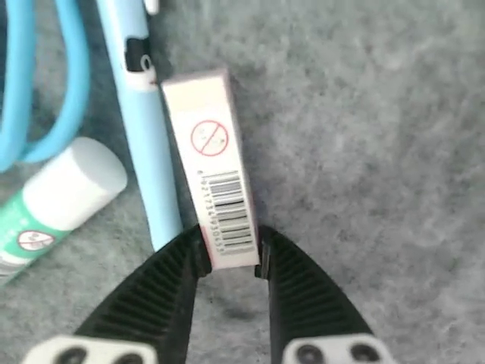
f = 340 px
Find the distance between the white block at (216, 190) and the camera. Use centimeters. Its depth is about 10 cm.
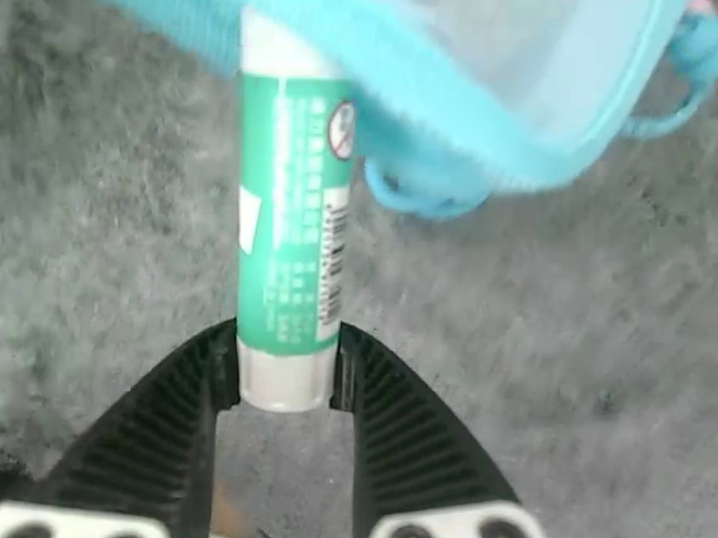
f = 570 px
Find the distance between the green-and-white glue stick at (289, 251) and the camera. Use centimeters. Its depth is about 10 cm.
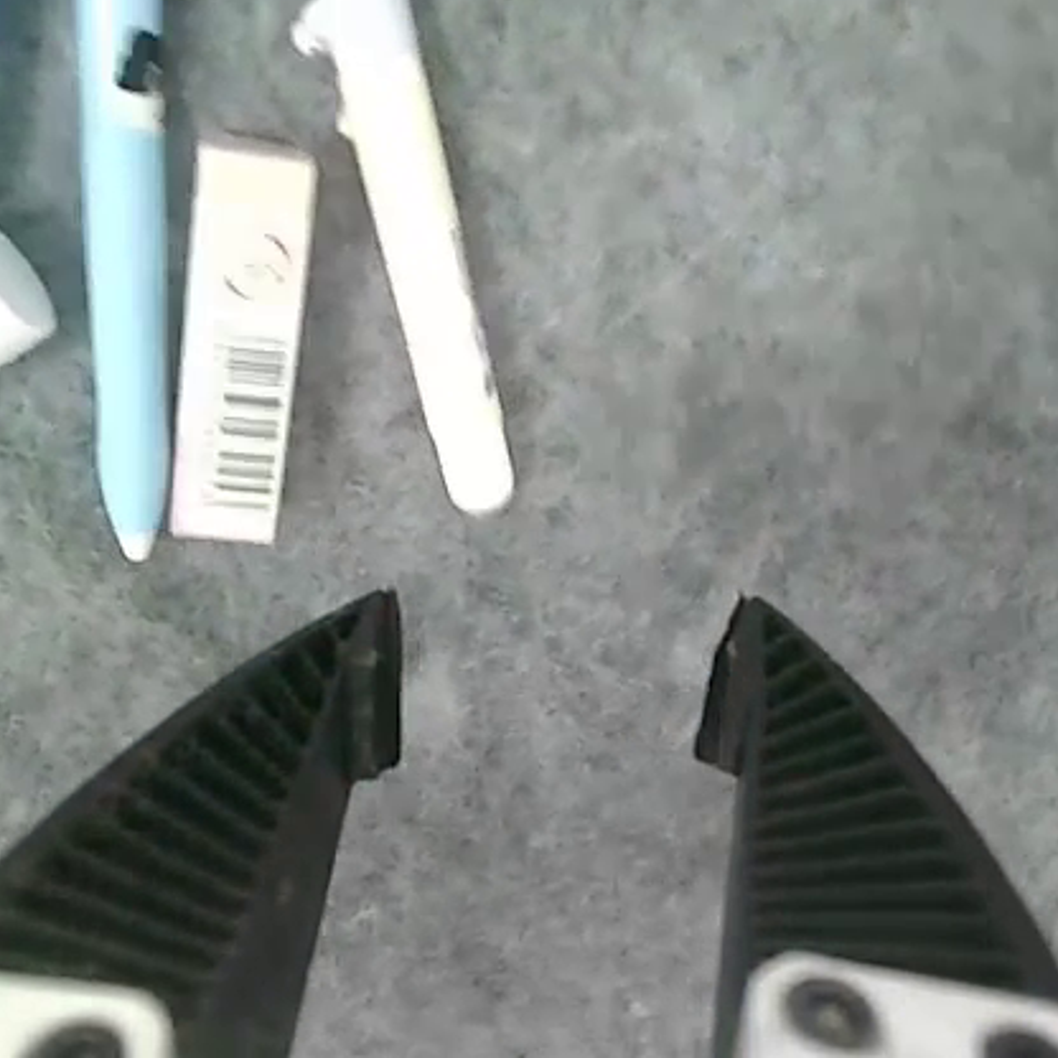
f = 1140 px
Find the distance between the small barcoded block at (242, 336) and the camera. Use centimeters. Its depth is about 17 cm.
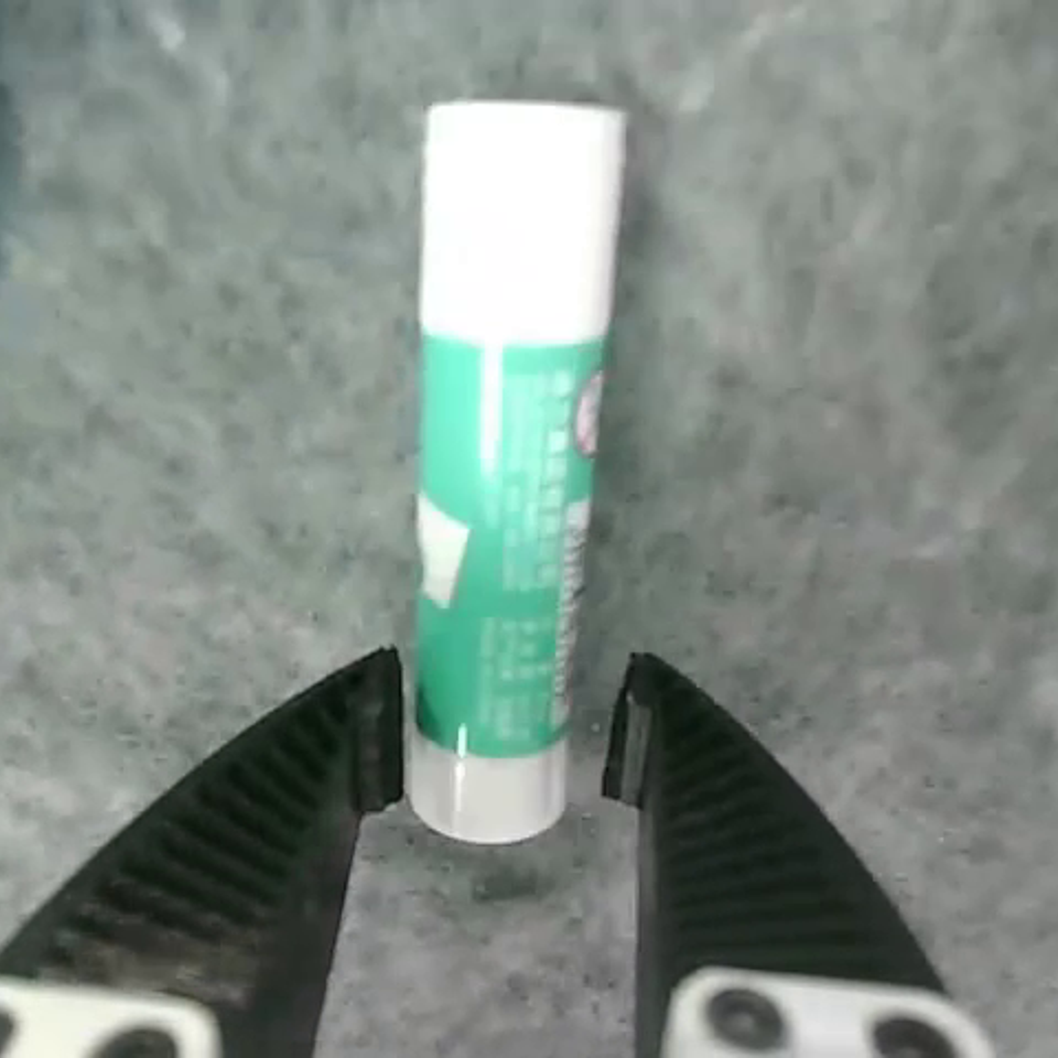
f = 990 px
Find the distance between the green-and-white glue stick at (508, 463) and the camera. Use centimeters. Its depth is about 10 cm.
